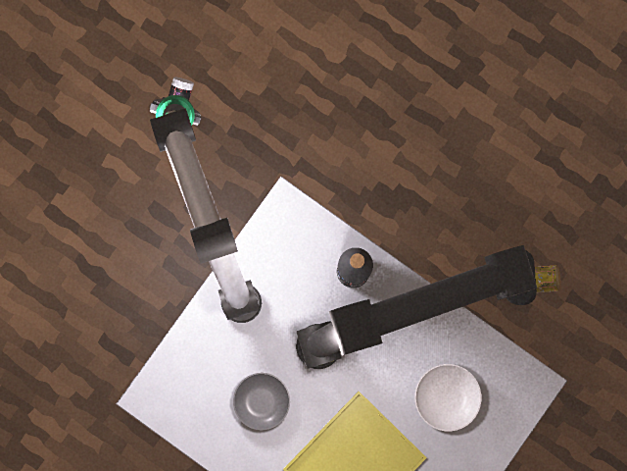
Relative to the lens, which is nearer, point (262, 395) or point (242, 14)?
point (262, 395)

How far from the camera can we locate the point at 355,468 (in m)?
3.37

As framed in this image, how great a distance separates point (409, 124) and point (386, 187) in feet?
0.65

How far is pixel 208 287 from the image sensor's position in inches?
134.38

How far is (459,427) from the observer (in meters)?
3.35

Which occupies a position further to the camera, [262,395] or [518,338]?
[518,338]

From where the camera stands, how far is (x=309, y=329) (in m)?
3.20

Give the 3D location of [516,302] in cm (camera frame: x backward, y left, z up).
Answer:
(-292.4, -39.7, -13.1)

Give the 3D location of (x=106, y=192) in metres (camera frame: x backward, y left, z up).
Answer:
(-4.288, 0.593, 0.122)

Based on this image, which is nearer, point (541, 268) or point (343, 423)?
point (541, 268)

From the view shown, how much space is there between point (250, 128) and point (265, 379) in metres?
1.12

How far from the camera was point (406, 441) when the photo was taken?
11.081 feet

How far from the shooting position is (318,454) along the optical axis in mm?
3374

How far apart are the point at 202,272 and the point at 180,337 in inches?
34.41

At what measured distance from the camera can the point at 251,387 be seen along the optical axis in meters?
3.39

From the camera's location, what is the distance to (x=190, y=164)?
9.642 feet

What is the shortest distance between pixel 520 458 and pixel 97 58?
65.49 inches
